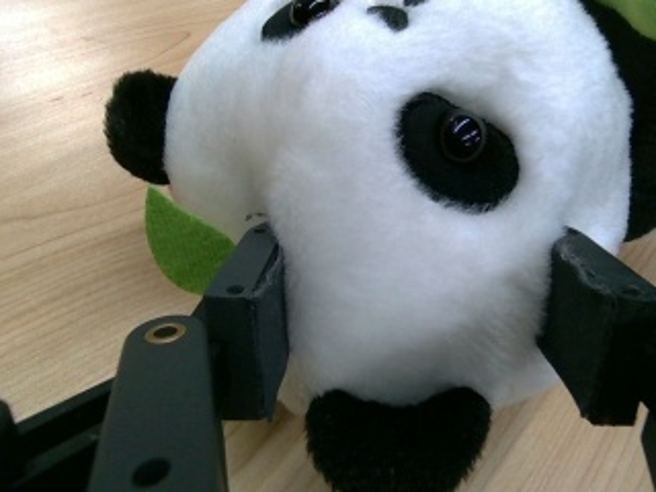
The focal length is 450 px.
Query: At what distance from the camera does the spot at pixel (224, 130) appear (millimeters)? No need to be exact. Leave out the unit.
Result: 109
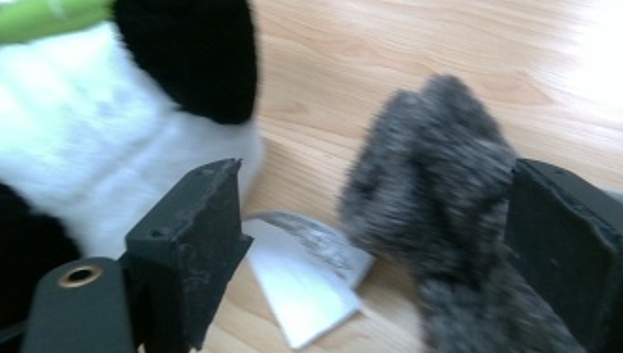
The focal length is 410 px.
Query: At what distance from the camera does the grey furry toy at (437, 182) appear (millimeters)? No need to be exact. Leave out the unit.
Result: 142
